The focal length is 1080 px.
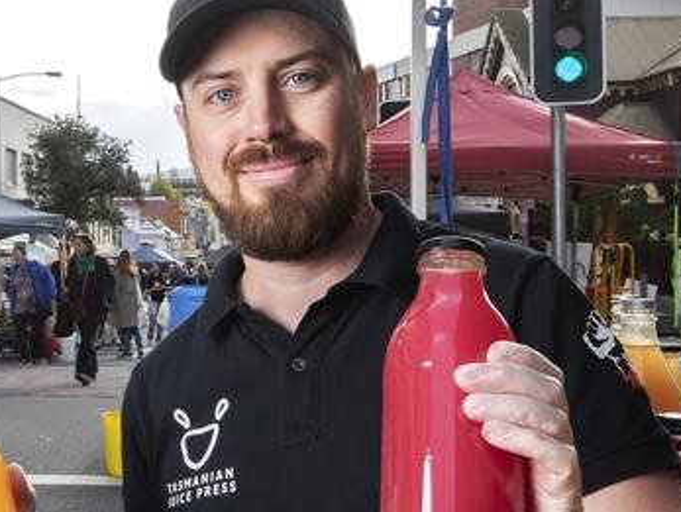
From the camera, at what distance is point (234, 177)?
1.84 meters

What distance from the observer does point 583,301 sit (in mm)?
1732

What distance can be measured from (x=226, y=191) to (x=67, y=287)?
13.9 metres

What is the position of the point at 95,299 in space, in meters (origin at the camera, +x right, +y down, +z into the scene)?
(-3.32, 0.58, 14.57)

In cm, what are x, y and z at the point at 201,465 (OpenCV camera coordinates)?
(-23, 35, 178)

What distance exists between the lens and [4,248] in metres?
36.3

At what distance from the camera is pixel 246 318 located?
6.22ft

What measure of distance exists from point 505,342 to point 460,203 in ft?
48.2

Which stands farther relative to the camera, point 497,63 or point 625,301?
point 497,63

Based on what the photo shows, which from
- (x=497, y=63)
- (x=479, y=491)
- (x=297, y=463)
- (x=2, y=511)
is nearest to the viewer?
(x=479, y=491)

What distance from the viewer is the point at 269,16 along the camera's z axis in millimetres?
1886

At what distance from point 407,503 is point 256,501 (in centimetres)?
65

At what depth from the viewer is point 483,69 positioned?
41935 mm

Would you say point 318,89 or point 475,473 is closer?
point 475,473

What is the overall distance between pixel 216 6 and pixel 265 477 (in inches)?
31.1

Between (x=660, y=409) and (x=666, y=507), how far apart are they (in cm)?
134

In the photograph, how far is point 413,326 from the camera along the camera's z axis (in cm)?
114

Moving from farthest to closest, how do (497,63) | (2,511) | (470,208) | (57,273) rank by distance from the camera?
1. (497,63)
2. (57,273)
3. (470,208)
4. (2,511)

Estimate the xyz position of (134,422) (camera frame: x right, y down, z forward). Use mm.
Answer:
(-381, 308, 1991)

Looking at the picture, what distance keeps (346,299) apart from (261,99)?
37cm

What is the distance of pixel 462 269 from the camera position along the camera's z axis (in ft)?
3.68

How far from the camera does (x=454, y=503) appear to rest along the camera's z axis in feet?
3.45
